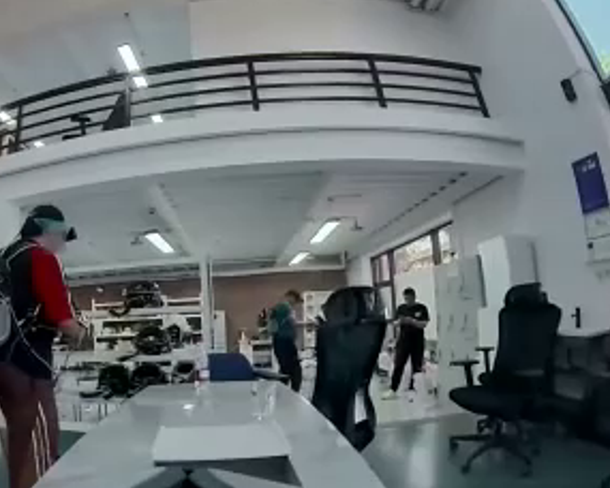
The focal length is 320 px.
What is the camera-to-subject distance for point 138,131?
101.98 inches

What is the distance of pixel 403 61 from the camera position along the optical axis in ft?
11.798

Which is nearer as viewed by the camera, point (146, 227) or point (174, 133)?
point (174, 133)

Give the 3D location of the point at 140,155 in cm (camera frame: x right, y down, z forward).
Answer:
(-139.8, -84.8, 263.8)

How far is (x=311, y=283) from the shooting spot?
5615mm

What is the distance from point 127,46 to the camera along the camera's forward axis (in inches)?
169.36

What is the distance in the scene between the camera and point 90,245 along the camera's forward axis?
4.216 m

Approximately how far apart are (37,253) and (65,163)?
1.905 meters

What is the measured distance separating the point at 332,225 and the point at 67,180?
3.404 m

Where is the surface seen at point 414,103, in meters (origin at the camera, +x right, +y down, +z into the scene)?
(1.182, -1.467, 3.530)

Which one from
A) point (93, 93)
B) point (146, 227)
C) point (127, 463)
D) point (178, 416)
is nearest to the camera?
point (127, 463)

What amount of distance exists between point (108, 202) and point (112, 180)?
1146mm

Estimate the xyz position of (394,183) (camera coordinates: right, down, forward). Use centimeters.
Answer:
(113.0, -76.7, 429.8)

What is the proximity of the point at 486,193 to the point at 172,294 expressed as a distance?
15.021 ft

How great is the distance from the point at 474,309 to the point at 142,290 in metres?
3.467

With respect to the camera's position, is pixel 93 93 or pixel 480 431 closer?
pixel 480 431

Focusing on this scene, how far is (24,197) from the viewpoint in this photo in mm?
2380

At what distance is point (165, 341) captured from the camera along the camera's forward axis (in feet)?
8.218

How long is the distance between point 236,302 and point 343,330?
3996mm

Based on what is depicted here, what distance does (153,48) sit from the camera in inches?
182.47

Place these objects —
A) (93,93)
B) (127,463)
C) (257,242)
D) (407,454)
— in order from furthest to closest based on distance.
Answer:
(257,242) > (93,93) > (407,454) > (127,463)

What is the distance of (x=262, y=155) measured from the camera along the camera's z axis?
283.9 centimetres

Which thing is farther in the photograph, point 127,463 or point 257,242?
point 257,242
